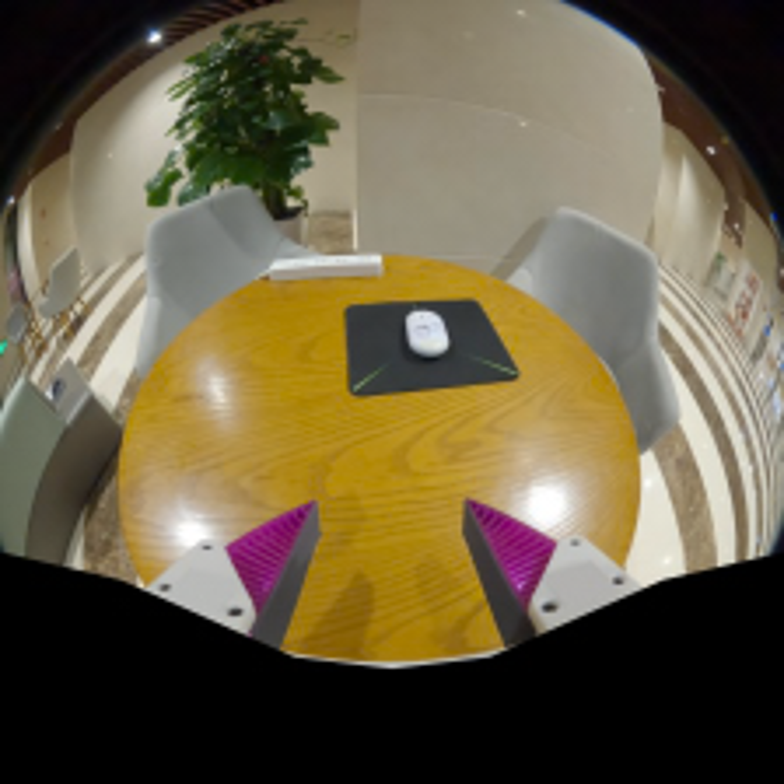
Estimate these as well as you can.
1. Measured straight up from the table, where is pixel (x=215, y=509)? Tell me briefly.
Its height is 0.0 cm.
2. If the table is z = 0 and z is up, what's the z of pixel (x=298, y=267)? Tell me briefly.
It's 2.7 cm up.
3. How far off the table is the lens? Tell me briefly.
The camera is at 31.4 cm.
